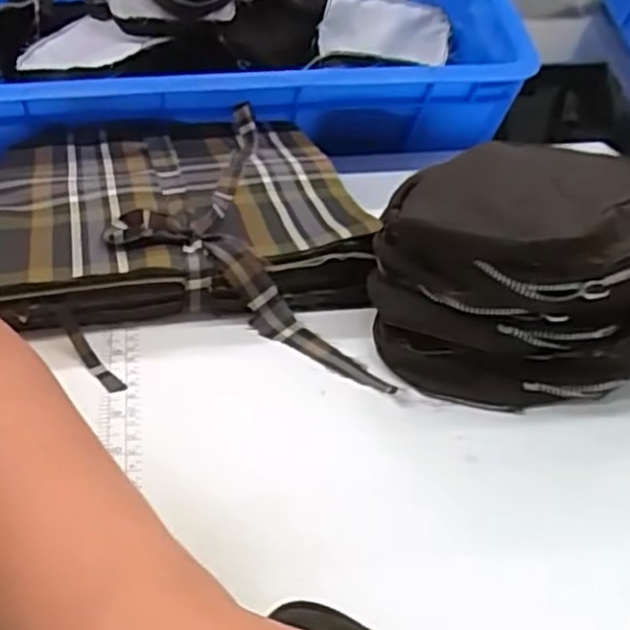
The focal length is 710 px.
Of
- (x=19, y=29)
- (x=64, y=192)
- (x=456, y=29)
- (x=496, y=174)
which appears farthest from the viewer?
(x=456, y=29)

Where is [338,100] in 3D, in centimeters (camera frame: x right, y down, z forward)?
(1.9, -18.2, 59.8)

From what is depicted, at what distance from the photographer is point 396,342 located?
41.0 cm

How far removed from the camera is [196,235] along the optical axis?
1.413 feet

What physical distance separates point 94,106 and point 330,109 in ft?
0.66

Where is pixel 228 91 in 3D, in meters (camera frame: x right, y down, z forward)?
(-0.070, -0.182, 0.561)

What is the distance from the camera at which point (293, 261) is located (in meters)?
0.43

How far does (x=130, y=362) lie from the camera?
394mm

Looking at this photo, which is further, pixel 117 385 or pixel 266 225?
pixel 266 225

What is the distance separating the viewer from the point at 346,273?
447mm

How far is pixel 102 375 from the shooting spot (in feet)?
1.26

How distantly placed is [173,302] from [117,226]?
0.209 feet

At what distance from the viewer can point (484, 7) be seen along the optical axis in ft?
2.38

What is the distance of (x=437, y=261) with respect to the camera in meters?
0.40

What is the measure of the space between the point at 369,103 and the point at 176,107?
6.50 inches

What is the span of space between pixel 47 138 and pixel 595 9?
2.591 feet

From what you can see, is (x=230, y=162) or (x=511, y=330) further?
(x=230, y=162)

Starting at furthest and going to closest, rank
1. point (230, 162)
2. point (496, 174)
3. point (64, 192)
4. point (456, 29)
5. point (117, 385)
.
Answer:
point (456, 29) > point (230, 162) > point (64, 192) > point (496, 174) > point (117, 385)

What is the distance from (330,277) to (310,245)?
0.076 feet

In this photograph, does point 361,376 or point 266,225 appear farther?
point 266,225

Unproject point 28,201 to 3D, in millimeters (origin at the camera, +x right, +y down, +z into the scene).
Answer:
(-198, -78, 461)

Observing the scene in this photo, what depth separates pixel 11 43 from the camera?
652 mm

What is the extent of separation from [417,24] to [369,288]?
0.41m
